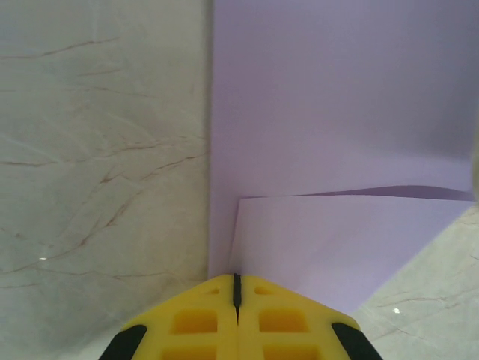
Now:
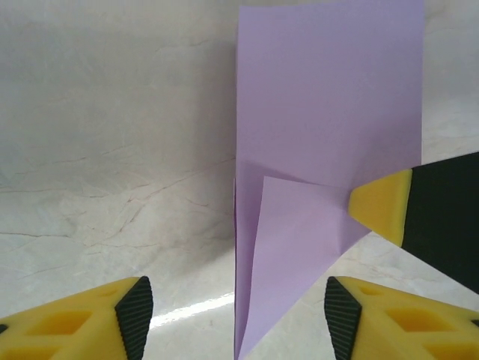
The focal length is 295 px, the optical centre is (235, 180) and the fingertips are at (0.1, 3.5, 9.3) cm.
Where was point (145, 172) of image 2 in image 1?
[150, 118]
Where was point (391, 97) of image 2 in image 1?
out of view
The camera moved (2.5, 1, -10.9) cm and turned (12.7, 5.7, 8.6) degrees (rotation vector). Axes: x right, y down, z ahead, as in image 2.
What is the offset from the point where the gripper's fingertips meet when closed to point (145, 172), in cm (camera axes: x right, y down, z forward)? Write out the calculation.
Same point in image 1: (150, 118)
Lens distortion: small
Without the rotation = (150, 118) rotated by (-12.7, -5.7, -8.6) degrees = (115, 199)
Disparity in x = 115 - 145 = -30 px
Pixels from centre = 115 - 235 = -120 px
Depth = (focal length * move right - pixels from centre * move ahead) / disparity = (295 * 2.5 - (-120) * (-10.9)) / (-30) = (737.5 - 1308) / (-30) = -570.5 / (-30) = 19.0 cm
Right of the camera = (x - centre x) * depth / focal length = (145 - 235) * 19.0 / 295 = -5.8 cm
Down from the camera = (y - centre y) * depth / focal length = (172 - 180) * 19.0 / 295 = -0.5 cm
From the fingertips = (right, down, depth) - fingertips = (-5.8, -0.5, 19.0) - (0.1, 3.5, 9.3) = (-5.9, -4.0, 9.7) cm
If I closed now, would that point be between the fingertips? no
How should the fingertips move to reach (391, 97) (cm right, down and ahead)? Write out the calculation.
Same point in image 1: out of view, so can't triangulate
Depth ≈ 17.8 cm
Right of the camera = (x - centre x) * depth / focal length = (391 - 235) * 17.8 / 295 = 9.4 cm
Down from the camera = (y - centre y) * depth / focal length = (97 - 180) * 17.8 / 295 = -5.0 cm
From the fingertips = (right, down, depth) - fingertips = (9.4, -5.0, 17.8) - (0.1, 3.5, 9.3) = (9.3, -8.5, 8.5) cm
If I closed now, would that point be between the fingertips? no
